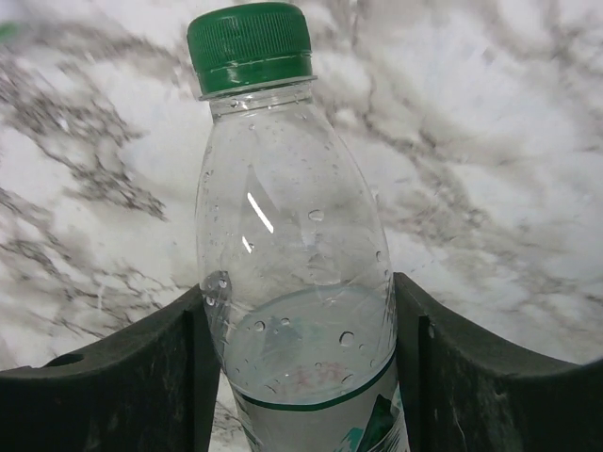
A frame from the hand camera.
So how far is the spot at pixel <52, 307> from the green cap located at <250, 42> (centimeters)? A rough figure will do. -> 27cm
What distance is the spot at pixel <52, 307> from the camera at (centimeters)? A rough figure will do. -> 30cm
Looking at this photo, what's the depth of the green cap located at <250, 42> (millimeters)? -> 105mm
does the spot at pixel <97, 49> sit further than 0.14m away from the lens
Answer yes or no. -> yes
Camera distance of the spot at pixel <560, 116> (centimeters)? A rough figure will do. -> 24cm
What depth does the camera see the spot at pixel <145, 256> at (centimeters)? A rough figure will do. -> 29cm
